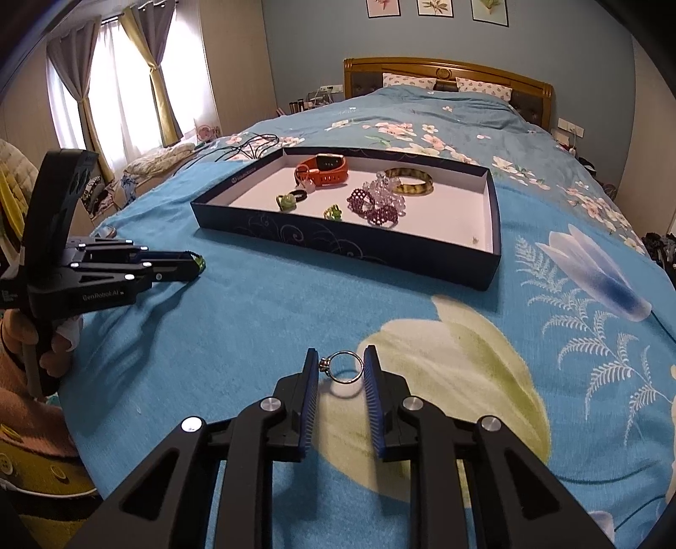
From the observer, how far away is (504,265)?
0.582ft

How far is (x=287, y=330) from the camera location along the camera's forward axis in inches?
6.10

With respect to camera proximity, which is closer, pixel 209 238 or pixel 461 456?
pixel 461 456

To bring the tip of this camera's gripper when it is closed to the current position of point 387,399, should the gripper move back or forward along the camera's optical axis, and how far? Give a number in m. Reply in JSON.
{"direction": "back", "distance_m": 0.051}

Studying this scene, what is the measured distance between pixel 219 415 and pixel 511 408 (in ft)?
0.507

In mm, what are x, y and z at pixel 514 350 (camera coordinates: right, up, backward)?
(104, -34, -127)

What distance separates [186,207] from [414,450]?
373mm

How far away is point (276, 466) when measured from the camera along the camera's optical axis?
0.100 metres

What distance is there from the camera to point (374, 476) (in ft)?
0.308

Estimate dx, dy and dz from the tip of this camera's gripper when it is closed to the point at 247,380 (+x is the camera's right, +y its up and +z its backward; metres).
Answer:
(-0.052, -0.013, -0.004)

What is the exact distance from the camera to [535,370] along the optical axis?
115 mm

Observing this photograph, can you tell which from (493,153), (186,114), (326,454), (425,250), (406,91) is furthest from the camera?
(186,114)

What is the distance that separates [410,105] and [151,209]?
4.366ft

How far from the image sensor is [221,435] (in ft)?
0.211

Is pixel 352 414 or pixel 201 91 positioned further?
pixel 201 91

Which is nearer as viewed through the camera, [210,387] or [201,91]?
[210,387]

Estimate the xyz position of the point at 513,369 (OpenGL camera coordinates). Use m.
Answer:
(0.098, -0.043, -0.118)

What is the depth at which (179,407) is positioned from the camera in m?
0.121

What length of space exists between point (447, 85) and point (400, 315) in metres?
2.163

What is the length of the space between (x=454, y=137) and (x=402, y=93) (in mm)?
1132

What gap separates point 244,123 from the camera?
212.7 cm

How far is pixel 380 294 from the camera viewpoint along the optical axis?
169 mm

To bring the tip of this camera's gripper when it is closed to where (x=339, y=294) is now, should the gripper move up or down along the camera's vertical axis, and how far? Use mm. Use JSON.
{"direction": "up", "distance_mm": 35}

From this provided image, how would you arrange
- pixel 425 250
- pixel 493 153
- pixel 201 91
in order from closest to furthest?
1. pixel 425 250
2. pixel 493 153
3. pixel 201 91

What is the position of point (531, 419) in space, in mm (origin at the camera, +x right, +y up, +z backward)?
(100, -66, -96)

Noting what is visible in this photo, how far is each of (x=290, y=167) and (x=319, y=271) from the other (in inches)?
9.87

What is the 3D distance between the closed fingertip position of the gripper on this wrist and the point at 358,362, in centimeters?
1.2
